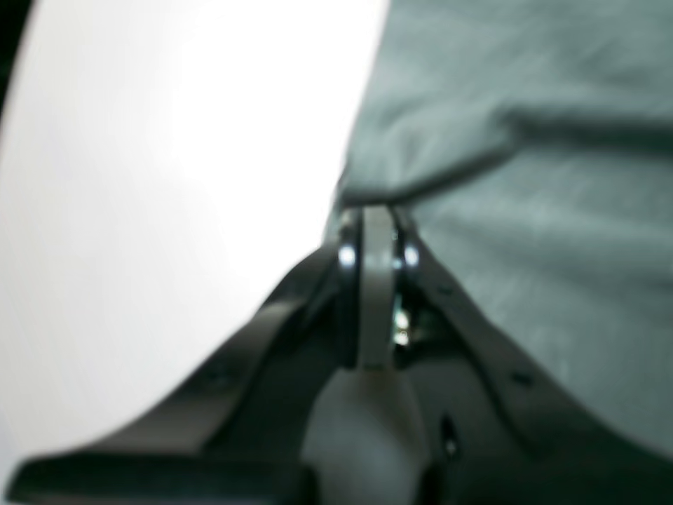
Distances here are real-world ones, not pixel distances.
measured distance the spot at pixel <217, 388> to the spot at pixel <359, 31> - 18.8 cm.
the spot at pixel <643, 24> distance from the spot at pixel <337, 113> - 13.7 cm.
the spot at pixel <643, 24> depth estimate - 14.8 cm.
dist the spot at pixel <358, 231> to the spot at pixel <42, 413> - 23.2 cm.
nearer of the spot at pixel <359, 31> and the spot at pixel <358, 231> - The spot at pixel <358, 231>.
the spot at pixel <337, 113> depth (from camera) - 18.9 cm.
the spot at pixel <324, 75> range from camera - 19.5 cm.
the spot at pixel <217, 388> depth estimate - 6.1 cm.
